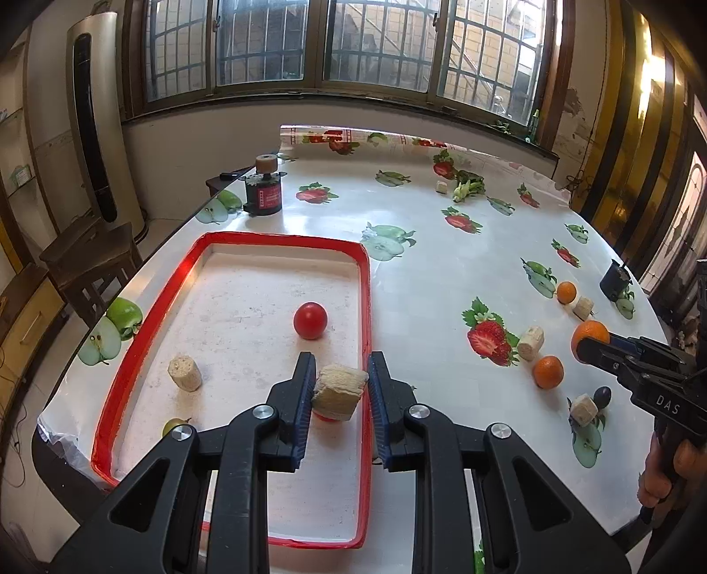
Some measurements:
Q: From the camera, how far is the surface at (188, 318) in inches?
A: roughly 9.9 inches
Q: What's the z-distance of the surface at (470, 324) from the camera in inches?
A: roughly 10.9 inches
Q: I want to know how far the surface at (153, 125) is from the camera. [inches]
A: roughly 49.1 inches
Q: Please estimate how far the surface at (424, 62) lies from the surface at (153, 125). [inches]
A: roughly 67.7 inches
